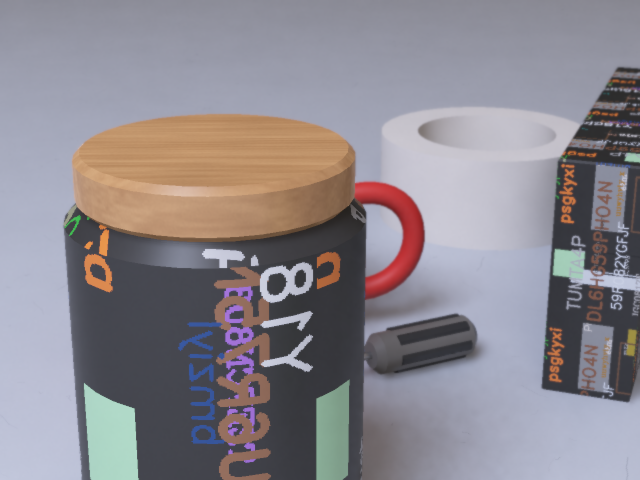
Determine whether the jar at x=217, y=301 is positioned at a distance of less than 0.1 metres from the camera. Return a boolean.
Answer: false
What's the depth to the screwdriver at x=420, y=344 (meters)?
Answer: approximately 0.501 metres
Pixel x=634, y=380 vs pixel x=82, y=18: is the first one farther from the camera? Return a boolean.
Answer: false
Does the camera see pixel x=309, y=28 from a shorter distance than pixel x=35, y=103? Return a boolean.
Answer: false
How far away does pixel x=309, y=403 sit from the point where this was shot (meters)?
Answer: approximately 0.336 metres
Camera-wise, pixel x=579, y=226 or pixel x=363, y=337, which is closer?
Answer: pixel x=363, y=337
